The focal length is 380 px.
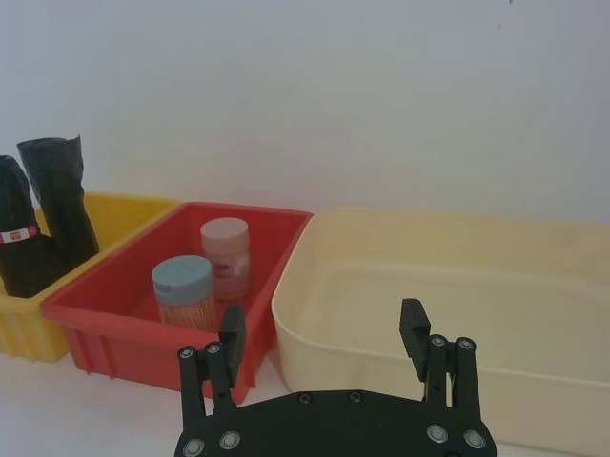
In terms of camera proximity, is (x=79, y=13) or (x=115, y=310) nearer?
(x=115, y=310)

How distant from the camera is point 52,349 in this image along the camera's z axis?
13.01 inches

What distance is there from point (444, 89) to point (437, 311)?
0.850 feet

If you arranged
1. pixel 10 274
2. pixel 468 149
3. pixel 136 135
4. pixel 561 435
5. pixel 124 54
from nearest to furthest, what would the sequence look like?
pixel 561 435, pixel 10 274, pixel 468 149, pixel 124 54, pixel 136 135

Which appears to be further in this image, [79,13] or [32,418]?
[79,13]

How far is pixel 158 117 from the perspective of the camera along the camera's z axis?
53.7cm

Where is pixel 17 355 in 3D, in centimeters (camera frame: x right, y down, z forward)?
(-26.3, 11.7, 34.1)

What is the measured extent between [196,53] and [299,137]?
172mm

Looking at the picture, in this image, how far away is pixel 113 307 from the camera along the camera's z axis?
0.37 metres

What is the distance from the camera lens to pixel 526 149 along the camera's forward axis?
1.483ft

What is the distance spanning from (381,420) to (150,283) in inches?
14.83

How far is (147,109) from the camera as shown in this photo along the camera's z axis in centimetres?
53.6

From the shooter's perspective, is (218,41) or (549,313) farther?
(218,41)

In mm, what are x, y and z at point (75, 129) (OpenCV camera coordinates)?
(-354, -153, 575)

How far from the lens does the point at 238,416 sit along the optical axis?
0.348 ft

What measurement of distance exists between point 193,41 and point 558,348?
53.8cm

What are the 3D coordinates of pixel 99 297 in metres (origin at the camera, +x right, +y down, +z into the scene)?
(-0.194, 0.066, 0.352)

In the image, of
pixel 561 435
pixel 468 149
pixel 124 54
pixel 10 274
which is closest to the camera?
pixel 561 435

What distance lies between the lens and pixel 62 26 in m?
0.51

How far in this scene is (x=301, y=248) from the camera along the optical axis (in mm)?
382

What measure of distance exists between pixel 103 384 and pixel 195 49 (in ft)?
1.33

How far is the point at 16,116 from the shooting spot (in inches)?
23.20

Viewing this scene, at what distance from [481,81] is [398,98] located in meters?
0.09
